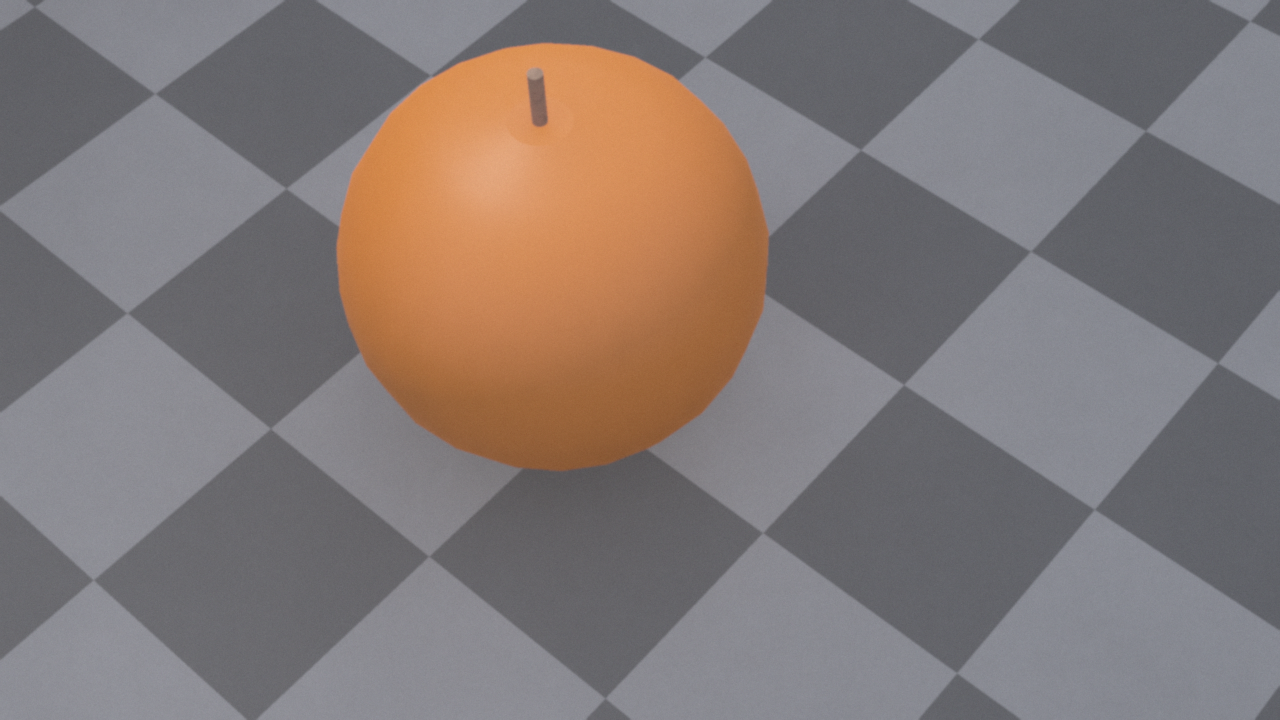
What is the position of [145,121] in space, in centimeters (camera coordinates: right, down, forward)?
(-10.1, -4.9, 36.7)

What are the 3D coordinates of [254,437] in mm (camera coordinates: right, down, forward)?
(-69, 14, 321)

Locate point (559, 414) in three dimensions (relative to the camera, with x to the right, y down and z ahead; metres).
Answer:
(-0.012, 0.008, 0.276)

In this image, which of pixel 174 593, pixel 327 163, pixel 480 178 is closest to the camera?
pixel 480 178

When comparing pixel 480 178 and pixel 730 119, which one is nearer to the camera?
pixel 480 178

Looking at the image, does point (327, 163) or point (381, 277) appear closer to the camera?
point (381, 277)

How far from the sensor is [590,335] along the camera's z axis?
269 millimetres

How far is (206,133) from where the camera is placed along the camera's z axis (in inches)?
14.35

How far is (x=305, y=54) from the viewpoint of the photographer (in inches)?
14.84

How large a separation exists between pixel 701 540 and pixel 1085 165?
113mm

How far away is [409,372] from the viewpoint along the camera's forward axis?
0.280 meters

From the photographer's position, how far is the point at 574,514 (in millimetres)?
310

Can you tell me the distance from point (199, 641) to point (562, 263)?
92 mm

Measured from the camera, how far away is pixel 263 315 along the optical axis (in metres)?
0.337

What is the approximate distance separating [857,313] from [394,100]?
0.350 feet

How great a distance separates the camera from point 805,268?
0.340 m

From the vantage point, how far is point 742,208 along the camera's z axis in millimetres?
284

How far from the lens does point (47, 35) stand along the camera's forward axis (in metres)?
0.382

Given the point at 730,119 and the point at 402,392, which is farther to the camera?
the point at 730,119

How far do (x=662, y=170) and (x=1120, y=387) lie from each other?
4.00 inches

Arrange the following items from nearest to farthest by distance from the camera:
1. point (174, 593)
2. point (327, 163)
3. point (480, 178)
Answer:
point (480, 178)
point (174, 593)
point (327, 163)

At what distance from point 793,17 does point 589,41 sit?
0.142ft
